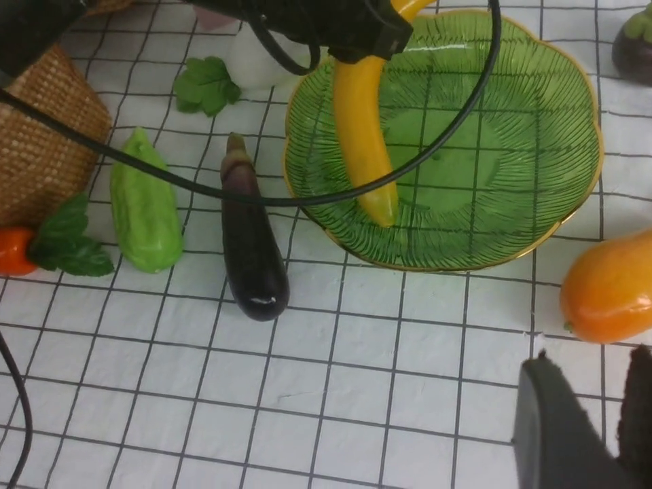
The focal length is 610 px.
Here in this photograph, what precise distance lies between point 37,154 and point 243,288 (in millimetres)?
205

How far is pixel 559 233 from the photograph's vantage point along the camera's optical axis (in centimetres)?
46.8

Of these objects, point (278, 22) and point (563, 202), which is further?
point (563, 202)

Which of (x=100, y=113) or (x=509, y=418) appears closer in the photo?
(x=509, y=418)

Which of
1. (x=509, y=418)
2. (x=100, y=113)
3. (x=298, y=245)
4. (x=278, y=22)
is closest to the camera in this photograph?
(x=278, y=22)

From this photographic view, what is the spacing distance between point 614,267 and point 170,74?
0.445 m

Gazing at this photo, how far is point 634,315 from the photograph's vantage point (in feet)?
1.273

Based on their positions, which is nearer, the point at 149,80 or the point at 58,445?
the point at 58,445

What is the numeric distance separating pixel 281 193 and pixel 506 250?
0.641ft

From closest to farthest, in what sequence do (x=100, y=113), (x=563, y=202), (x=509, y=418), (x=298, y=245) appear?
(x=509, y=418), (x=563, y=202), (x=298, y=245), (x=100, y=113)

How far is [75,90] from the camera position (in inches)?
21.31

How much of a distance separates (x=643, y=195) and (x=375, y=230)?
209 millimetres

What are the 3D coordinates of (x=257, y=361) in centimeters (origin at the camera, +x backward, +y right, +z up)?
(-46.9, -5.2, -8.9)

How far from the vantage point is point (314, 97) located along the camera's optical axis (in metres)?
0.538

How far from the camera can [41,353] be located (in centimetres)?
50.5

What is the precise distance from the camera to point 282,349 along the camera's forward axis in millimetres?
469

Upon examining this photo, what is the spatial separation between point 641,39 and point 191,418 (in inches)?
17.87

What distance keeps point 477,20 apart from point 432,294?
9.55 inches

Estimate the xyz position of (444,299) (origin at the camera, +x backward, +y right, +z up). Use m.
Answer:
(-0.461, 0.090, -0.042)

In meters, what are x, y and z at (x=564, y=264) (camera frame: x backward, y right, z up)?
(-0.457, 0.179, -0.015)

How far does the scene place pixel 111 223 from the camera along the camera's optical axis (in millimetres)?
549

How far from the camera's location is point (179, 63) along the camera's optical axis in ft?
2.037

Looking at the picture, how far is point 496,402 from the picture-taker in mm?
422
